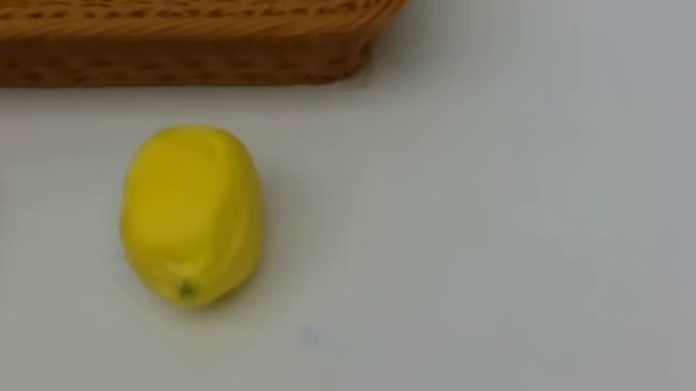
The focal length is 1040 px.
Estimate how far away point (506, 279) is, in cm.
45.0
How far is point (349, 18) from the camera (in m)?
0.48
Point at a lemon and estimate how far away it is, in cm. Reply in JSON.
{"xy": [192, 211], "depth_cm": 42.3}
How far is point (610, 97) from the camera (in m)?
0.52
